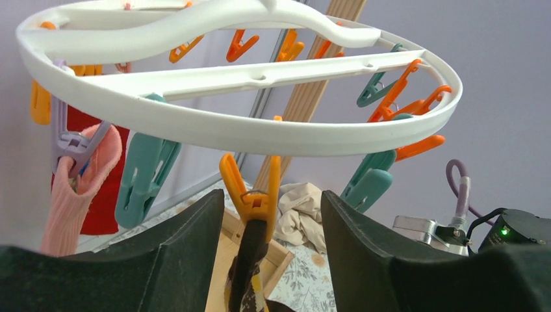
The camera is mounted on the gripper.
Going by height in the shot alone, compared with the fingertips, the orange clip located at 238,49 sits higher.
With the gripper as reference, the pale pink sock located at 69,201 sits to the left.
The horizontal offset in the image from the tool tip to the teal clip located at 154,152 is 0.058 m left.
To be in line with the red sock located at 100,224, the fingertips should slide 0.243 m left.
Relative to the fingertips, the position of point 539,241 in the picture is lower.
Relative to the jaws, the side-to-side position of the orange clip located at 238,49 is 0.056 m left.
